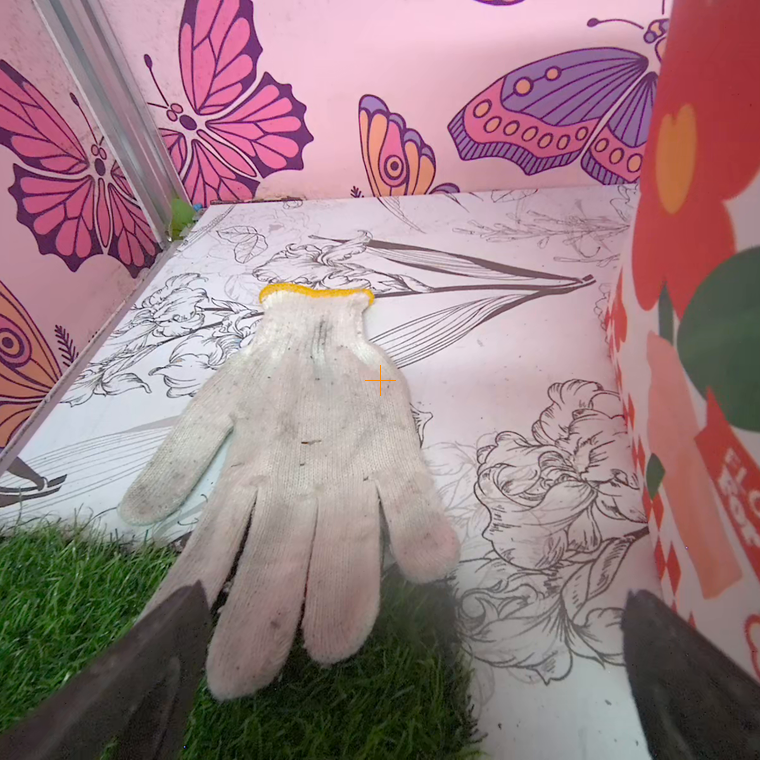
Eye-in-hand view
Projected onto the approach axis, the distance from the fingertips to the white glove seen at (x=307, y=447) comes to 115 mm.
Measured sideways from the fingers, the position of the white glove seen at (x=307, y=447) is 50 mm left.
